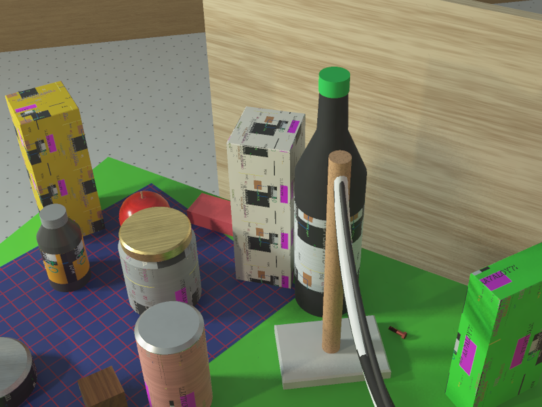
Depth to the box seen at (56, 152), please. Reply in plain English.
It's about 34.7 inches away.

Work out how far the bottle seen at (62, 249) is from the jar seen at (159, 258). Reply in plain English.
5.4 inches or so.

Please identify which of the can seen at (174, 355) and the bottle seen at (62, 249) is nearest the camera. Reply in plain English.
Looks like the can.

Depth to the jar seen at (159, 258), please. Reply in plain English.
31.2 inches, roughly.

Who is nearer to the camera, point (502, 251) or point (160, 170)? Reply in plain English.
I'd say point (502, 251).

